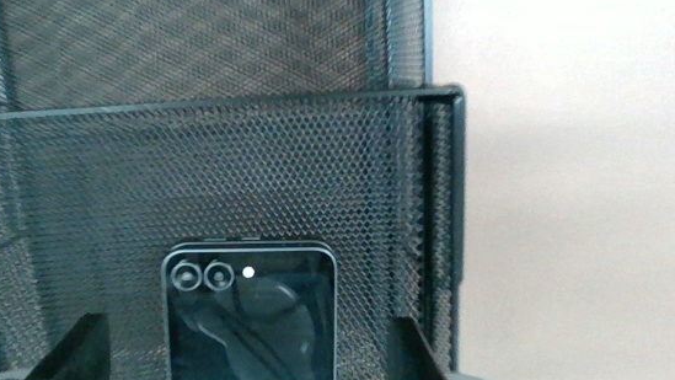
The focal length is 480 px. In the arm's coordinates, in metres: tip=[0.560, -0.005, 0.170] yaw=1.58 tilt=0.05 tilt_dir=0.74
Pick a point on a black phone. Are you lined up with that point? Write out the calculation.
Black phone: at (250, 304)
Going straight down, the gripper lands at: (254, 291)
Offset right in the picture ≈ -0.002 m
Offset up in the picture ≈ -0.006 m
Picture right, in the arm's axes = (cos(yaw), sin(yaw)) = (cos(1.58), sin(1.58)) = (-0.009, 1.000)
Picture up, in the arm's axes = (-sin(yaw), cos(yaw)) = (-1.000, -0.009)
Move = offset right · picture right + offset up · picture up = -0.002 · (-0.009, 1.000) + (-0.006) · (-1.000, -0.009) = (0.006, -0.002) m
New position = tip + move = (0.560, -0.005) + (0.006, -0.002) = (0.566, -0.007) m
Length of the move = √(0.006² + (-0.002)²) = 0.006 m
Lined up (within 0.02 m)? 0.006 < 0.02, so yes
